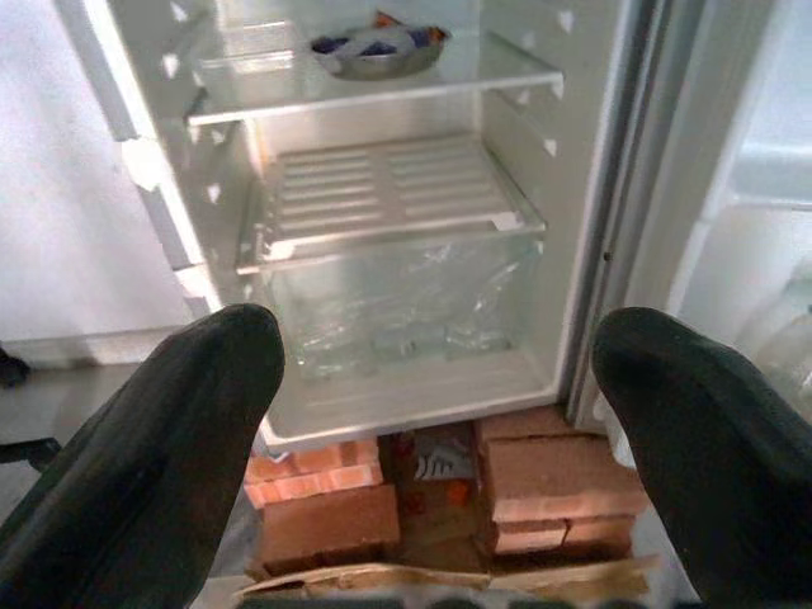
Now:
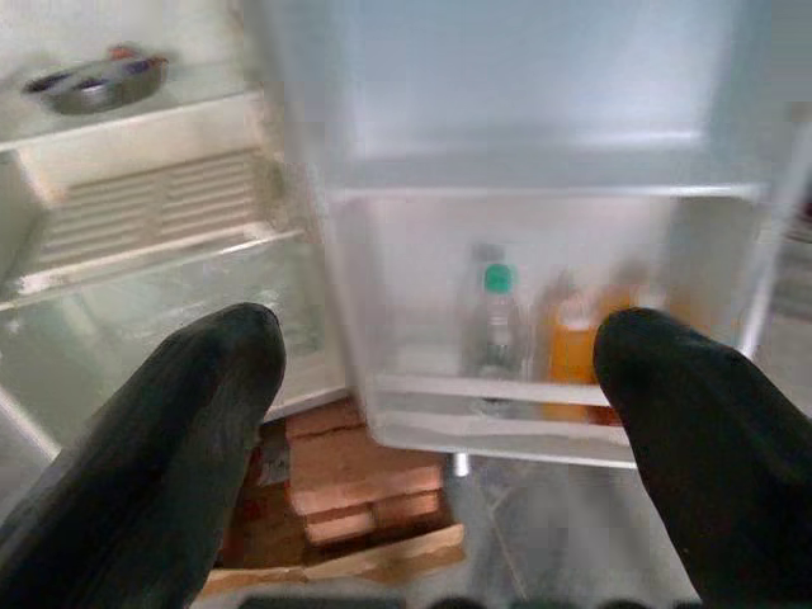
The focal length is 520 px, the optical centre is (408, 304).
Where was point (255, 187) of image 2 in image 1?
[489, 173]
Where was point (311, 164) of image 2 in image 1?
[714, 157]
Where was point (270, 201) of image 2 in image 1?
[509, 190]
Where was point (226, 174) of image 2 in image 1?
[449, 157]
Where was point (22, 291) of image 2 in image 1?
[265, 257]
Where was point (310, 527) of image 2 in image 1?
[501, 536]
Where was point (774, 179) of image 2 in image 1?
out of view
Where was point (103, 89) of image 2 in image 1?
[390, 58]
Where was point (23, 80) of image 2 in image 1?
[290, 42]
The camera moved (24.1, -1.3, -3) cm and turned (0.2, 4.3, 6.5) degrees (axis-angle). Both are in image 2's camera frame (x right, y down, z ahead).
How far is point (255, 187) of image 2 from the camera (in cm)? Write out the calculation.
Match in image 1: (489, 173)
Lens distortion: small
Without the rotation = (489, 173) rotated by (-0.2, -4.3, -6.5) degrees = (434, 170)
Disparity in x = 434 - 255 = 179 px
Pixels from centre = 434 - 408 = 26 px
Depth = (focal length · move right - pixels from centre · move ahead) / disparity = (520 · 24.1 - 26 · (-3)) / 179 = (12532 - (-78)) / 179 = 12610 / 179 = 70.4 cm
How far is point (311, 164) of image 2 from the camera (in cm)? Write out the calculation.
Match in image 1: (714, 157)
Lens distortion: small
Without the rotation = (714, 157) rotated by (-0.2, -4.3, -6.5) degrees = (646, 134)
Disparity in x = 646 - 311 = 335 px
Pixels from centre = 646 - 408 = 238 px
Depth = (focal length · move right - pixels from centre · move ahead) / disparity = (520 · 24.1 - 238 · (-3)) / 335 = (12532 - (-714)) / 335 = 13246 / 335 = 39.5 cm
